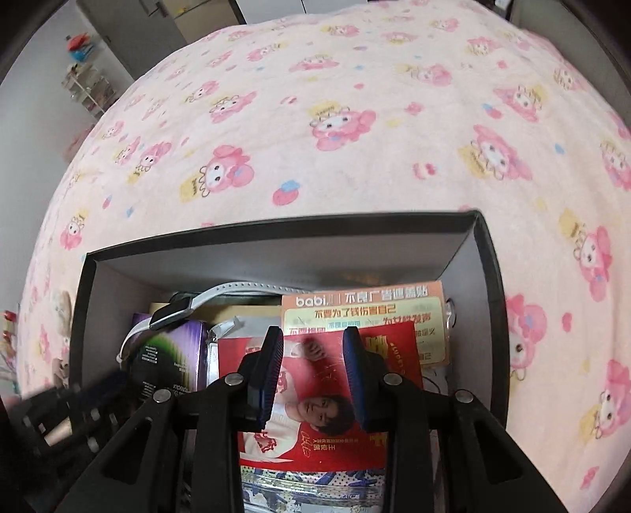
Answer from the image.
Point (146,120) is how far from the camera? Report lengths in cm. Leave out the unit. -> 39.6
what is distance of point (389,167) to the camera
Report lengths in cm. Leave out the unit. -> 21.3
How far back from the lens is point (393,346)? Report lengths in cm. Leave out the unit. -> 13.3
Which is nearer to the camera, would you say: point (364,162) or point (255,294)? -> point (255,294)
Between point (393,346) and point (146,120), how far is it? Report lengths in cm. Leave out the unit. -> 65.6
Is the gap between the camera and point (161,305) smaller than 9 cm? -> no
What depth does the camera see point (395,198) at? Report lengths in cm. Leave out the unit. -> 20.0
Determine the distance from point (395,198) to point (389,167). Report lengths in cm. Leave out the unit. -> 3.8
